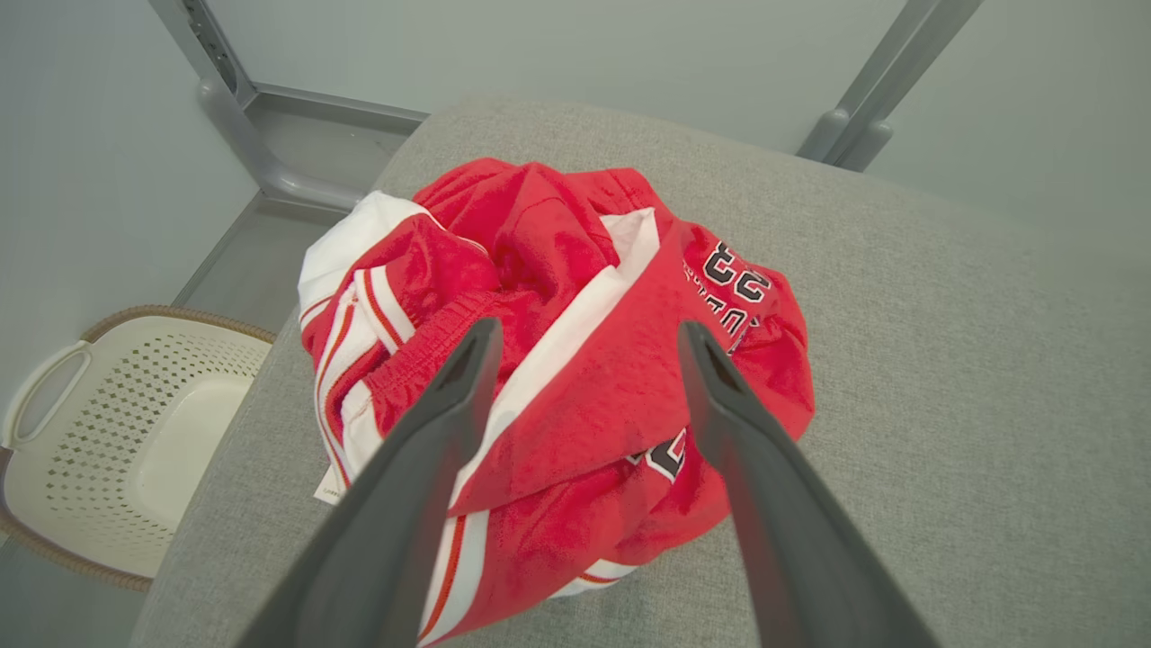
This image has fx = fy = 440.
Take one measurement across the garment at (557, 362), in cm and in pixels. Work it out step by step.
True size ≈ 23.3 cm
Opposite edges: (488, 159), (629, 573)
Size in pixels = sqrt((629 - 488)^2 + (573 - 159)^2) = 437 px
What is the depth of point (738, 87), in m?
0.62
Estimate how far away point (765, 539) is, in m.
0.06
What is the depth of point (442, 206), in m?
0.26
